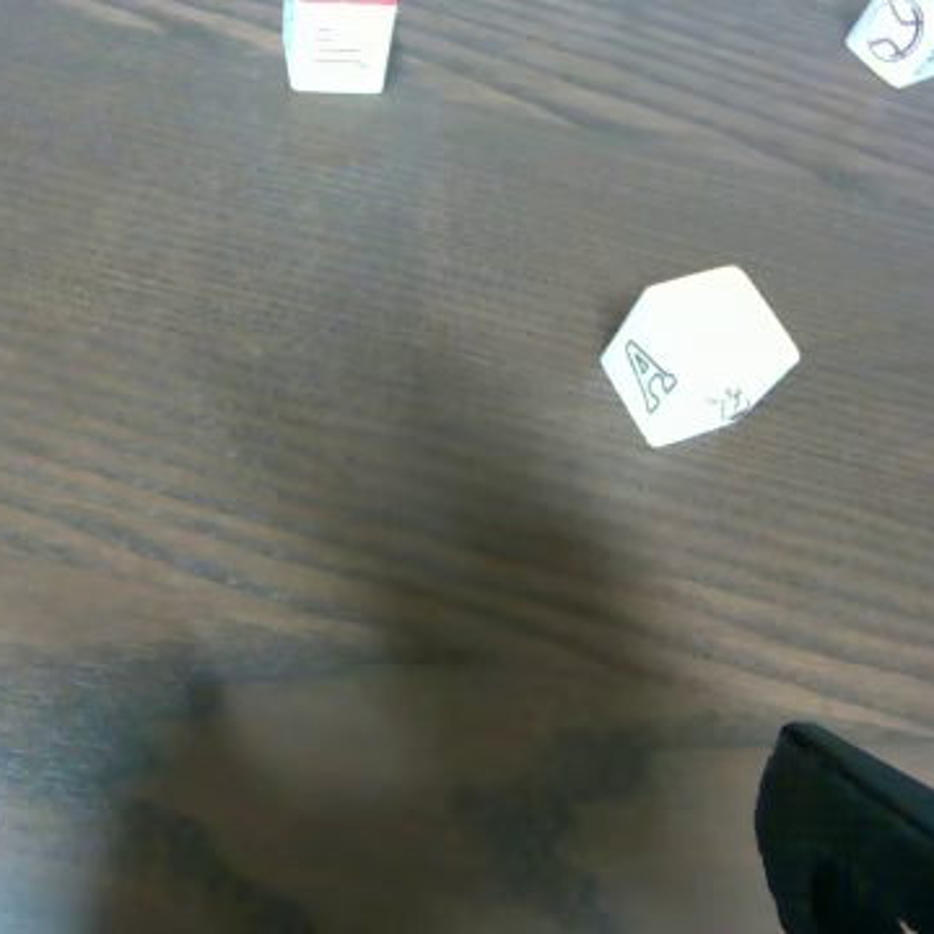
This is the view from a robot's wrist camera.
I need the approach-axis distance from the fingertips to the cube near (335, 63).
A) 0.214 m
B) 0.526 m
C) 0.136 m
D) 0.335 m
A
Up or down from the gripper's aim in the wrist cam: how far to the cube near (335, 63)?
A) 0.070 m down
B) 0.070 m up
B
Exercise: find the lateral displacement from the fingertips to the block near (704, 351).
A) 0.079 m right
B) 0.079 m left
A
